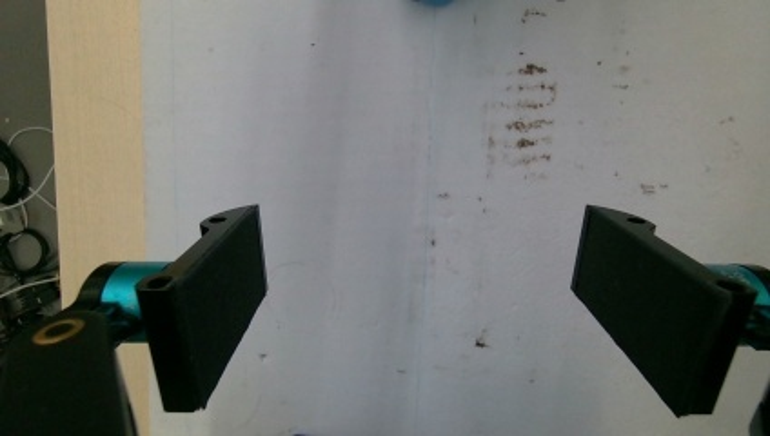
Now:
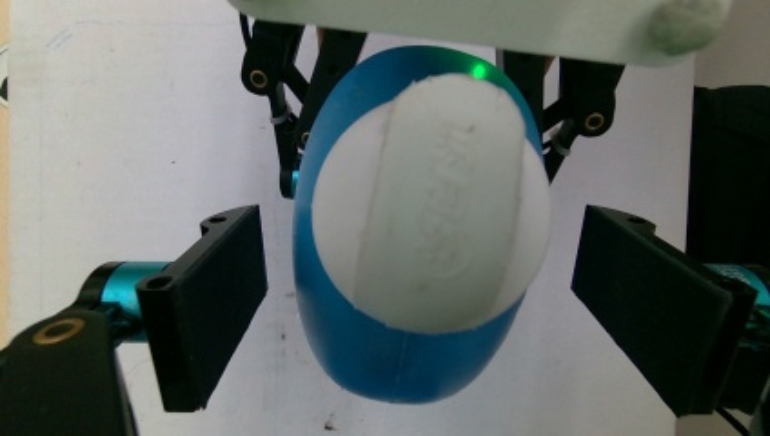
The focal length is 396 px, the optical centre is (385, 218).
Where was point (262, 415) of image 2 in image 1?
[407, 327]
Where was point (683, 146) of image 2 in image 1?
out of view
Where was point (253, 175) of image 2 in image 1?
[403, 58]
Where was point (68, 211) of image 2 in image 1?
[200, 103]
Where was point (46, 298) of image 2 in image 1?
[180, 197]
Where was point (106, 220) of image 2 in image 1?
[240, 113]
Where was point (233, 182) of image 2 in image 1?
[380, 67]
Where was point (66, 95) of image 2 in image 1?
out of view
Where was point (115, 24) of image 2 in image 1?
out of view
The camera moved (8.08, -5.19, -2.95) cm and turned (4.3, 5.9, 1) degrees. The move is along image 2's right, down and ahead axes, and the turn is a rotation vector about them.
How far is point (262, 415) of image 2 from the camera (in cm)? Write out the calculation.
In image 1: (407, 327)
Lens distortion: small
Without the rotation = (407, 327) rotated by (-4.3, -5.9, -1) degrees = (368, 360)
Shift in x = 368 - 262 = 106 px
Pixels from centre = 368 - 385 = -17 px
Depth = (focal length × move right - pixels from centre × move ahead) / shift = (396 × 8.08 - (-17) × (-2.95)) / 106 = (3199.68 - 50.15) / 106 = 3149.53 / 106 = 29.7 cm
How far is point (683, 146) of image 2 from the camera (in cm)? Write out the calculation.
In image 1: out of view, so can't triangulate
Estimated depth ≈ 28.6 cm
